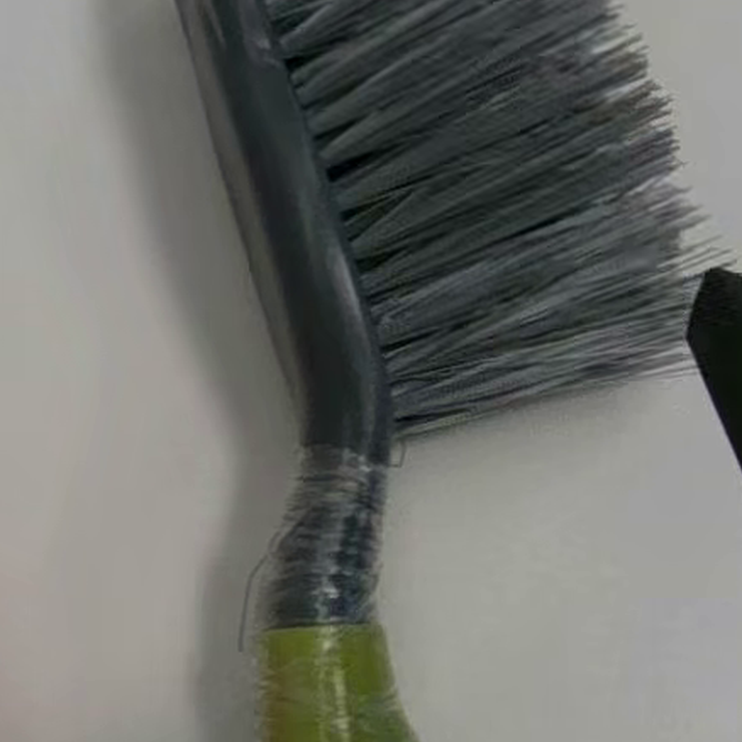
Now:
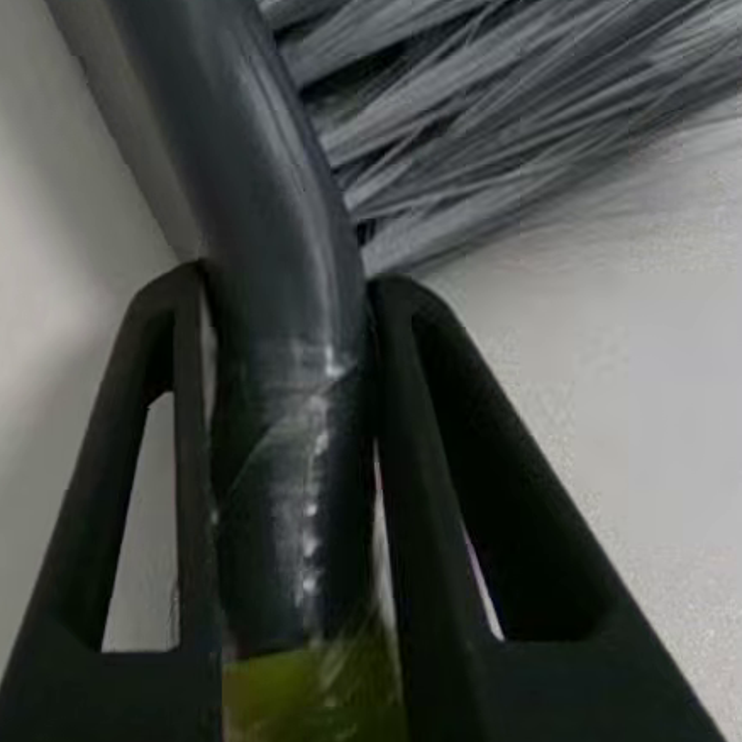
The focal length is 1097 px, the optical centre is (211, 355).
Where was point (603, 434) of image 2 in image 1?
[655, 451]
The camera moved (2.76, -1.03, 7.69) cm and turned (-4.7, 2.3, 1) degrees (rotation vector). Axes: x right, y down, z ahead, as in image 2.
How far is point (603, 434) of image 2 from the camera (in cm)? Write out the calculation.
Match in image 1: (655, 451)
Lens distortion: small
With the camera's turn undone = (655, 451) rotated by (4.7, -2.3, -1) degrees = (604, 353)
Parallax in y = 353 - 434 = -81 px
Pixels from centre = 353 - 355 = -2 px
Depth = (focal length * move down - pixels from centre * move ahead) / parallax = (1097 * (-1.03) - (-2) * 7.69) / (-81) = (-1129.91 - (-15.38)) / (-81) = -1114.53 / (-81) = 13.8 cm
